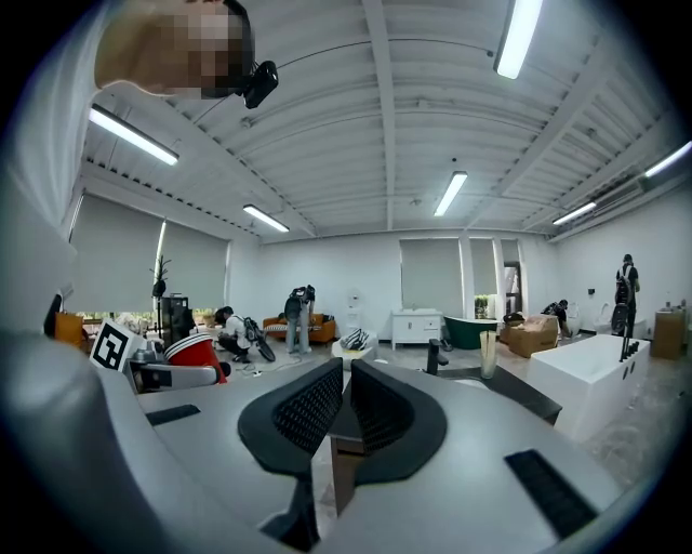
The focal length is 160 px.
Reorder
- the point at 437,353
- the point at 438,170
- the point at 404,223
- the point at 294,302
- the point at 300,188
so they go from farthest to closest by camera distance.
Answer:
the point at 404,223 > the point at 294,302 > the point at 300,188 > the point at 438,170 > the point at 437,353

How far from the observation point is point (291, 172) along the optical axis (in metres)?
2.03

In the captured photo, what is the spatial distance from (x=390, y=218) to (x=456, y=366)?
2.92 metres

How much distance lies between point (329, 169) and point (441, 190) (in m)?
1.90

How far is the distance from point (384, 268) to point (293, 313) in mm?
2260

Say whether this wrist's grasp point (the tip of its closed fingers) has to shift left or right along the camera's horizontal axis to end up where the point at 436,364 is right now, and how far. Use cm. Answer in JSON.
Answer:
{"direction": "right", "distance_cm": 40.8}

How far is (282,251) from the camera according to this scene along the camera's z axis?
14.300ft

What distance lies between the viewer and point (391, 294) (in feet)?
12.25

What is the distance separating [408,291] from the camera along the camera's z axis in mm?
3738

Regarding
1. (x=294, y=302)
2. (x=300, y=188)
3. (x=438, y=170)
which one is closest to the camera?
(x=438, y=170)

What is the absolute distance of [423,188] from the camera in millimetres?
2407

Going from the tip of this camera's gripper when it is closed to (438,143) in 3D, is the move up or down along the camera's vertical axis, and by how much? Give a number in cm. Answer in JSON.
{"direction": "up", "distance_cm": 165.2}

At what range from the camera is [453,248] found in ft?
11.99

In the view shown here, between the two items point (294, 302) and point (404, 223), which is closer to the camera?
point (294, 302)

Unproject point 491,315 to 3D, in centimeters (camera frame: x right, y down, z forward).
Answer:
(367.4, 95.7, 340.2)

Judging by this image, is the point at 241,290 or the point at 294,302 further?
the point at 241,290

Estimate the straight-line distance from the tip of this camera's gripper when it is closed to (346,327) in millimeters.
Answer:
3669

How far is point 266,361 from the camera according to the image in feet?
7.91

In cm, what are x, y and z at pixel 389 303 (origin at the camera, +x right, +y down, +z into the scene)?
(93.6, 58.4, 372.1)

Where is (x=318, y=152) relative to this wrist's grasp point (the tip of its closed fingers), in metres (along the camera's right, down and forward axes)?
(-0.375, -1.604, 1.588)

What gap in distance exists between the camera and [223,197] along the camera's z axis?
7.836 feet

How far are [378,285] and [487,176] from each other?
299.2cm

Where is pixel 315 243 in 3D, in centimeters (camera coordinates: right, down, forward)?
(-90.6, -90.8, 420.0)

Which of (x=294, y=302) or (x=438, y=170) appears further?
(x=294, y=302)

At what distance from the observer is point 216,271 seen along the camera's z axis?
3.37 m

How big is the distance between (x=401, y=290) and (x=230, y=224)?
4555mm

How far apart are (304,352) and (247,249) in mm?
3203
